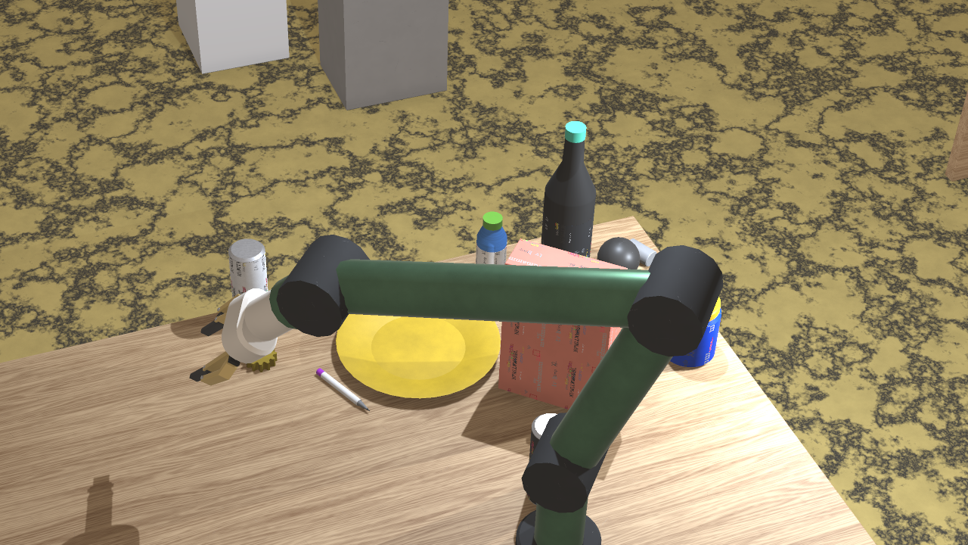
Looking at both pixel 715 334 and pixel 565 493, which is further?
pixel 715 334

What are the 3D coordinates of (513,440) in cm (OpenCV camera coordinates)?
(4.1, 23.4, 227.7)

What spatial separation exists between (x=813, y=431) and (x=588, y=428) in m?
1.581

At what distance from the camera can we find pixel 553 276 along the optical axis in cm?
181.5

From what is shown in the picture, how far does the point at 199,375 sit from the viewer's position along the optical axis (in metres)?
2.098

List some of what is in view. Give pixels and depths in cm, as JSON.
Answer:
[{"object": "bottle", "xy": [491, 241], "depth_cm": 246.4}]

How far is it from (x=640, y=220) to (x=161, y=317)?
115.1 cm

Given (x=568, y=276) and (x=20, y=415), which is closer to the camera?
(x=568, y=276)

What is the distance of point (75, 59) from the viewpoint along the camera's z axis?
14.254 ft

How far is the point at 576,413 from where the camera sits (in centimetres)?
192.2

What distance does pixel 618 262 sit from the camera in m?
2.500

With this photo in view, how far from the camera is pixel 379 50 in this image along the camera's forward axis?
13.523 feet

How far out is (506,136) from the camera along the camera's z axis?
4.142m

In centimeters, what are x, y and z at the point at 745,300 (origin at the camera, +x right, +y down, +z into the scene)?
(59.3, 6.3, 369.3)

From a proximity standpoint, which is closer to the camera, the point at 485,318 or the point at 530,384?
the point at 485,318

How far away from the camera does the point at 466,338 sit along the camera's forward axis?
95.44 inches

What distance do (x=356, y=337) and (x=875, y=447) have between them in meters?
1.398

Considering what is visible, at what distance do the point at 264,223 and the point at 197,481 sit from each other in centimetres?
169.7
